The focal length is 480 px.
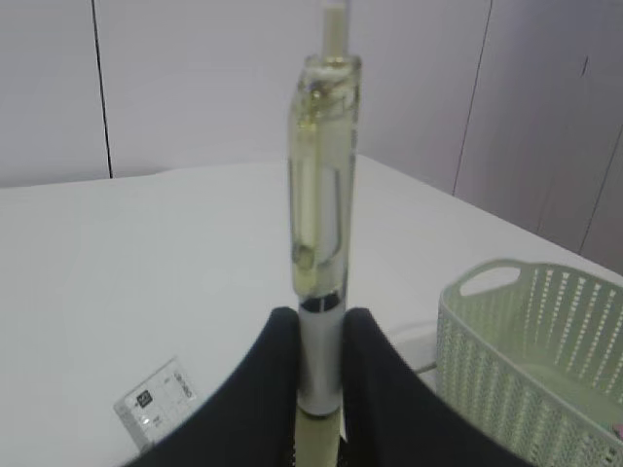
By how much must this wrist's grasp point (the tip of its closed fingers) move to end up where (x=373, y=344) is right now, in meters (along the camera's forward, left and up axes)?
(-0.023, -0.010, 0.006)

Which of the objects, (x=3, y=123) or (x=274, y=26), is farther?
(x=274, y=26)

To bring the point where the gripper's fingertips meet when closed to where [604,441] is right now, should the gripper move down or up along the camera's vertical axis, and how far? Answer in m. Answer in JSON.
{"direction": "down", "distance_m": 0.073}

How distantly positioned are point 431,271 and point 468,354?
0.256 meters

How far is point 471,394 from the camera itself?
1.002ft

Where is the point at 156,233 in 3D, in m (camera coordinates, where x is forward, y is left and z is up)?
(0.596, 0.194, -0.020)

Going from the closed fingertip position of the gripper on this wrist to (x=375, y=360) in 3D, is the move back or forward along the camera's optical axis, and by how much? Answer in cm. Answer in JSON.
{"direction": "back", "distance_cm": 2.9}

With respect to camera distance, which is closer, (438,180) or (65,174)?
(65,174)

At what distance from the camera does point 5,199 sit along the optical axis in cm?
66.4

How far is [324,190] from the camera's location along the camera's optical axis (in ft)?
0.318

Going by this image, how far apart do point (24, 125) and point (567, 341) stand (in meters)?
0.734

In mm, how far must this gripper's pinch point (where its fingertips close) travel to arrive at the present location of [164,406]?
95

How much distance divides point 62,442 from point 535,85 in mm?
1203

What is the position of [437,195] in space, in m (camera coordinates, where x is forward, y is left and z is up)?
(0.795, -0.208, 0.038)

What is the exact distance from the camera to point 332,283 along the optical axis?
0.105 meters

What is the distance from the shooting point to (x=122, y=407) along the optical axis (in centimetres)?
17.4

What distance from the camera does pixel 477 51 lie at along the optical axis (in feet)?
3.411

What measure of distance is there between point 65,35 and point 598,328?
28.65 inches

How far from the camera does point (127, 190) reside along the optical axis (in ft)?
2.387

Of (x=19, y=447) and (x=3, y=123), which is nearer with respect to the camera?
(x=19, y=447)

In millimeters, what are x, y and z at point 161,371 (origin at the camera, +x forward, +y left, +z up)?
(185, 58, -59)

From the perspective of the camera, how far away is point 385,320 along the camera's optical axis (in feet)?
1.502

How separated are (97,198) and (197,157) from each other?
0.660ft

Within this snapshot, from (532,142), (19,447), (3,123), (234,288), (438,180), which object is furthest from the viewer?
(532,142)

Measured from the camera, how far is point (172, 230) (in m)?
0.608

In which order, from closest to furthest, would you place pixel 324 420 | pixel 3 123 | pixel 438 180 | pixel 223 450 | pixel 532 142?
pixel 223 450
pixel 324 420
pixel 3 123
pixel 438 180
pixel 532 142

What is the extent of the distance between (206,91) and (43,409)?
0.580 meters
